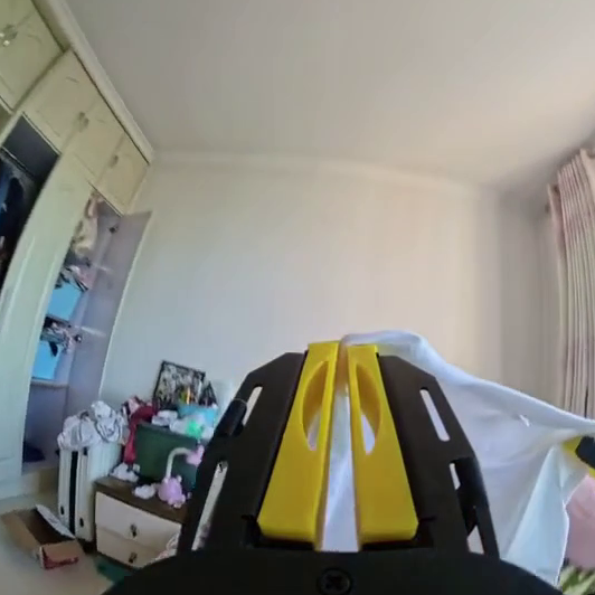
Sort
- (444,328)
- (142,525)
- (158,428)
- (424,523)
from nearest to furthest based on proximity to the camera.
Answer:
(424,523), (142,525), (158,428), (444,328)

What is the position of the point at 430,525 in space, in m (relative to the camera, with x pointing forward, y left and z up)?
(0.051, -0.027, -0.048)

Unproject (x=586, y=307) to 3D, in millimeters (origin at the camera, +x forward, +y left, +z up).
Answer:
(1271, -1600, -3)

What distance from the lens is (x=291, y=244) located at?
6.811 feet

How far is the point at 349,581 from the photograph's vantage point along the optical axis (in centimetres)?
4.0

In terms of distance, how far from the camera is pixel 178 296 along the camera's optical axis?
2.042 metres

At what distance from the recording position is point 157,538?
1102mm

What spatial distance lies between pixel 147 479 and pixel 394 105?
2483 millimetres

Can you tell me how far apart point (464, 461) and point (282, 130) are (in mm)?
2273

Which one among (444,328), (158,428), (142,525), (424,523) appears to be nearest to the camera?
(424,523)

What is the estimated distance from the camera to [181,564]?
4.4 cm

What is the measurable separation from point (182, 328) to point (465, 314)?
1.831 metres

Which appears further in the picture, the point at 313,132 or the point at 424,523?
the point at 313,132

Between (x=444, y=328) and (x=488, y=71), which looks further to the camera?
(x=444, y=328)

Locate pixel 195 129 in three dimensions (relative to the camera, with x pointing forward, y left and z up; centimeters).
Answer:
(208.0, 76.5, 122.0)

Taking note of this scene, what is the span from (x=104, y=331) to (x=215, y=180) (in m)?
1.329

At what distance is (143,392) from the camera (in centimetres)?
187.2

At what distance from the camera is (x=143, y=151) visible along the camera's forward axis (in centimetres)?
222.4

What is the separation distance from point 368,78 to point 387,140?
1.640 feet

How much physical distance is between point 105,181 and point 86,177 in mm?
190

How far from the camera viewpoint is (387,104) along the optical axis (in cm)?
161.3

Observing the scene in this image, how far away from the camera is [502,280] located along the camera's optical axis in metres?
1.858

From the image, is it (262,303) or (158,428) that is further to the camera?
(262,303)
